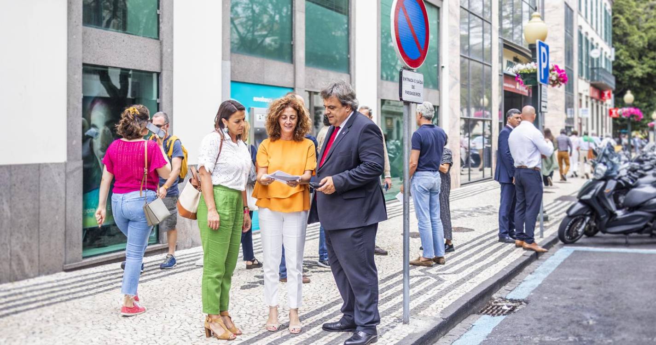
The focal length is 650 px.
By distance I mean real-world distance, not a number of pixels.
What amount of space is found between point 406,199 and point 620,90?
56522mm

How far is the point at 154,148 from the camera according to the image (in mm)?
5562

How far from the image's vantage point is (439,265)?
762 centimetres

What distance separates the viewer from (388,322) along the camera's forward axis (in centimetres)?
515

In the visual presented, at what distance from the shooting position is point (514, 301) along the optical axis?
250 inches

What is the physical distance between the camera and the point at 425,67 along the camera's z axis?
55.3 feet

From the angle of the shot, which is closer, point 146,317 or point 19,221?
point 146,317

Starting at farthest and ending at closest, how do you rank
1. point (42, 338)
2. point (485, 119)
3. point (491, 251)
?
point (485, 119) > point (491, 251) > point (42, 338)

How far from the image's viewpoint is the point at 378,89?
46.5ft

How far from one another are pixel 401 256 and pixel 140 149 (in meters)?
3.82

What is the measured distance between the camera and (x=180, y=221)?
8578 millimetres

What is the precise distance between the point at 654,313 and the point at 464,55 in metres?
14.6

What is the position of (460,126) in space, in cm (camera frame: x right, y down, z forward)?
(386, -134, 1892)

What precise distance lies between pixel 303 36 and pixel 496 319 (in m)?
7.07

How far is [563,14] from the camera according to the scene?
109ft

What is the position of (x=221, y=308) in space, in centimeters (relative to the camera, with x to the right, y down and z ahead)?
(-80, 103, 489)

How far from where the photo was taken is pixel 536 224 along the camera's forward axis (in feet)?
37.6

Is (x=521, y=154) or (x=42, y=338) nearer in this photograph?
(x=42, y=338)

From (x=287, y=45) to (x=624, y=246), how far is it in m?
6.22

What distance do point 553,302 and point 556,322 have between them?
0.75 metres

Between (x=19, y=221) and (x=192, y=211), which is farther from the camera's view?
(x=19, y=221)

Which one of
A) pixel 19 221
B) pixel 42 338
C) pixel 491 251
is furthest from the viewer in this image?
pixel 491 251

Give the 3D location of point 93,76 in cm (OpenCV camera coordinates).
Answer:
(-270, -111, 746)
